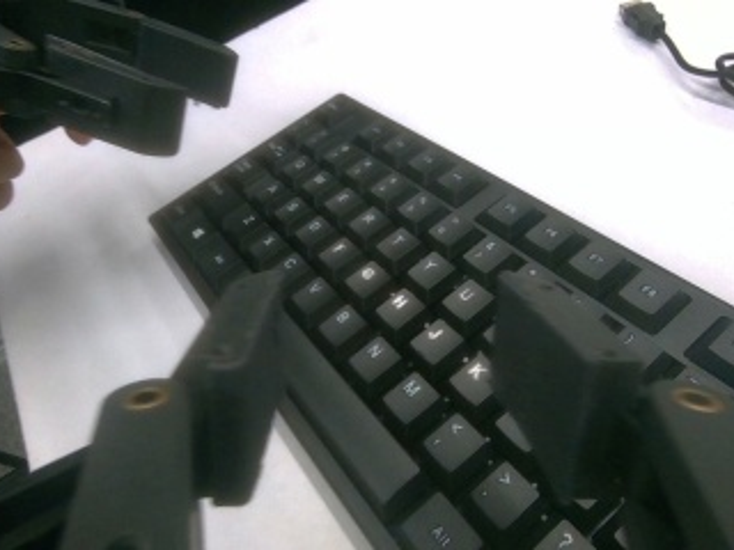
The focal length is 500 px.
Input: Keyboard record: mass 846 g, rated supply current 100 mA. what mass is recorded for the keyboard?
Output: The keyboard's recorded mass is 846 g.
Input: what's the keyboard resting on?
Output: A white surface
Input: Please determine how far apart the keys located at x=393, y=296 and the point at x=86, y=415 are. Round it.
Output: Just about 14 centimeters.
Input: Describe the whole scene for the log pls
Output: A black keyboard with white lettering lies at an angle on a white surface, with dark gripper jaws in the foreground. Another dark device is at the upper left with fingertips showing beside it. A black cable with a connector is at the upper right.
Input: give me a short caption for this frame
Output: Gripper over a black keyboard
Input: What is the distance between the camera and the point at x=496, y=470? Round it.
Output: 14 centimeters from the camera.
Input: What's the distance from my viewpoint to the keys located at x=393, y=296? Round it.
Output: Close to 18 centimeters.
